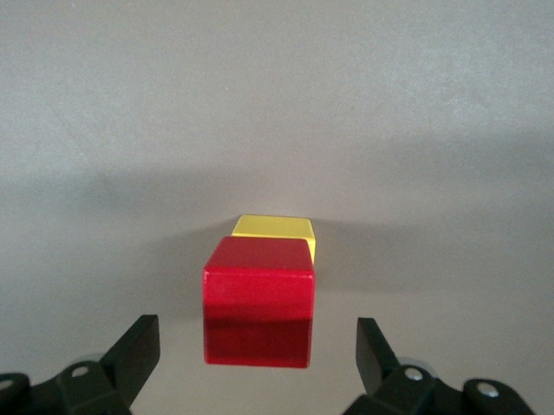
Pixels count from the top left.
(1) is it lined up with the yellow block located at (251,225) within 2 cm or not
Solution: no
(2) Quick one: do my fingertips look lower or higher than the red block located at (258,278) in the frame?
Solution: lower
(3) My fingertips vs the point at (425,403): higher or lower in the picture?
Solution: higher
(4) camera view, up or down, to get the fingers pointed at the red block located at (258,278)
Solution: up
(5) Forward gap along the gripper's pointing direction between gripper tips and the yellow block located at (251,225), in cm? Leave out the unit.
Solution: 6.4
